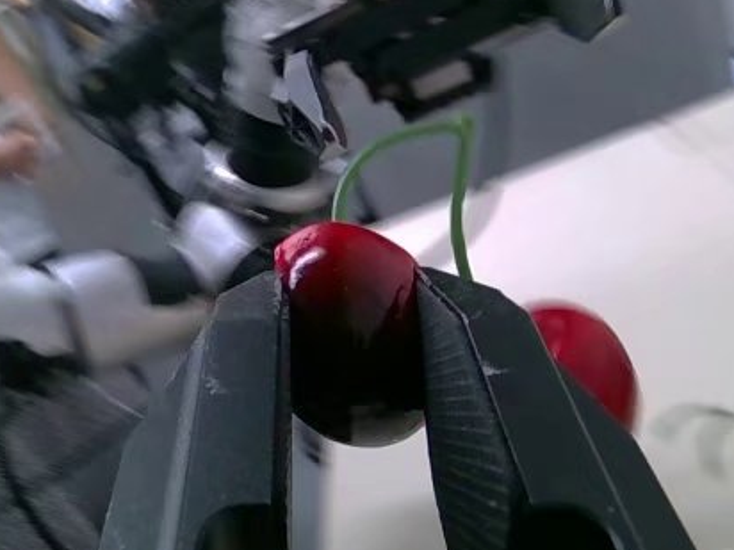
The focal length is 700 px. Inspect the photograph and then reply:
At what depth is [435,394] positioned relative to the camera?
0.085m

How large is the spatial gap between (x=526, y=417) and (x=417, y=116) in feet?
0.626

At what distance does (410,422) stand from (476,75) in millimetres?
172

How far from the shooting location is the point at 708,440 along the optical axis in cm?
43.8

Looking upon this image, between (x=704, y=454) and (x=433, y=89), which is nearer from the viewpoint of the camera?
(x=433, y=89)

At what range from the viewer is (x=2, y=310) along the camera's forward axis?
1.103ft

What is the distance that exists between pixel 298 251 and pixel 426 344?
0.85 inches

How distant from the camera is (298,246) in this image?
97 mm

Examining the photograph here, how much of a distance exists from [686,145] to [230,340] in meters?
0.751

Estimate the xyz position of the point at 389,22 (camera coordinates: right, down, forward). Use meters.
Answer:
(0.007, -0.084, 0.229)

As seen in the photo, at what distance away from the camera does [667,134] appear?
0.761m

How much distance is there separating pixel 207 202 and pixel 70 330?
0.348ft

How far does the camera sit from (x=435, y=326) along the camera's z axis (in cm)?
8.8

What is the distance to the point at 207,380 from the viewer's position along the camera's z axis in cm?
6.8

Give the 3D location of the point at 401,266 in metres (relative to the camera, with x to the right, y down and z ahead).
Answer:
(0.005, -0.001, 0.098)

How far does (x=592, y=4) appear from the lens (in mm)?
189

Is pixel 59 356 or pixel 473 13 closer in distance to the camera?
pixel 473 13

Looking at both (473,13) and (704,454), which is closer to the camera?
(473,13)

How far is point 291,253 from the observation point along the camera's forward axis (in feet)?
0.317

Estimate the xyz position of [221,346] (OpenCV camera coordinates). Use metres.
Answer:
(-0.016, 0.008, 0.073)
